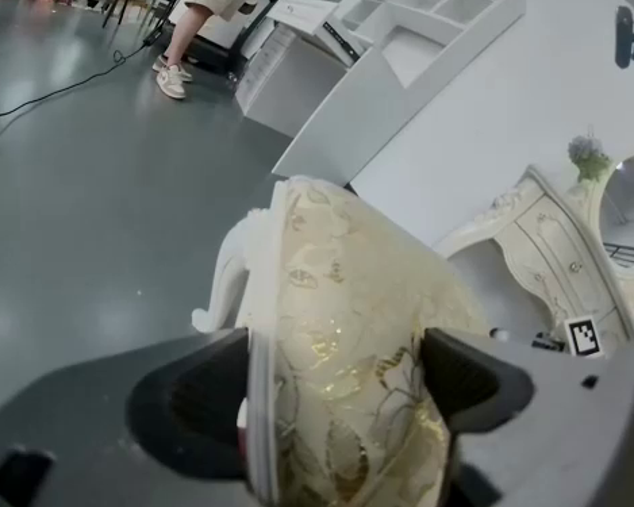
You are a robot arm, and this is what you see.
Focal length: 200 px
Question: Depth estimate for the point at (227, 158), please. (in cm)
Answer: 82.7cm

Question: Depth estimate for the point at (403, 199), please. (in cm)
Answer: 109.0cm

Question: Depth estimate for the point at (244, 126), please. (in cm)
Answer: 109.6cm

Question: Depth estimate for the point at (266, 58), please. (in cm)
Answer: 99.7cm

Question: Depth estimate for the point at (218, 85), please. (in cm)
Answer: 122.4cm

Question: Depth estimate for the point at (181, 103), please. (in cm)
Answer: 82.3cm

